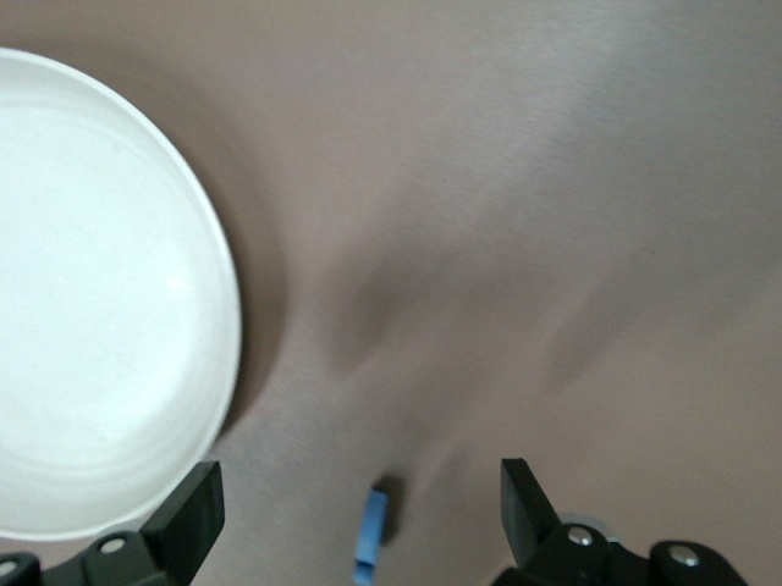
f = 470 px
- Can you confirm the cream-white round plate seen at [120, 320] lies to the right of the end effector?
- no
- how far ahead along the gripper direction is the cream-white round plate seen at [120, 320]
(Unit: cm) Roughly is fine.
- 5 centimeters
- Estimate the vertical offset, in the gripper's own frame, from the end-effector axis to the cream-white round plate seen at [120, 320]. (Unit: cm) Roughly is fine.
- 4 centimeters up
